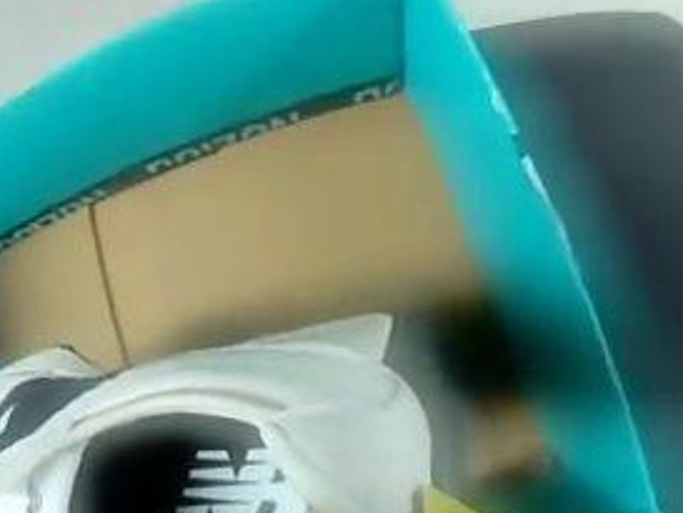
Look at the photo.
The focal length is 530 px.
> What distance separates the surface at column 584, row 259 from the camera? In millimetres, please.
Roughly 330 millimetres.
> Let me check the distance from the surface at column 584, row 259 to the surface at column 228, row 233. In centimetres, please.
Around 24.3 centimetres, point to point.
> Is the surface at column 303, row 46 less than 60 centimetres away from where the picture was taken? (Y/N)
Y.
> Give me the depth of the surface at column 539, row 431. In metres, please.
It's roughly 0.310 metres from the lens.
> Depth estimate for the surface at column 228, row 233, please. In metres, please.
About 0.360 metres from the camera.
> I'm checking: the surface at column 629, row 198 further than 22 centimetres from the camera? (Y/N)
Y.
